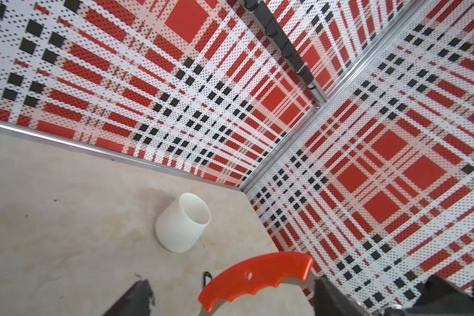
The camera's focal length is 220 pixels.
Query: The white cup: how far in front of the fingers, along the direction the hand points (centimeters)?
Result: 28.1
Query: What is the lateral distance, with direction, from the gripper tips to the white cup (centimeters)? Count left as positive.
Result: 8.8
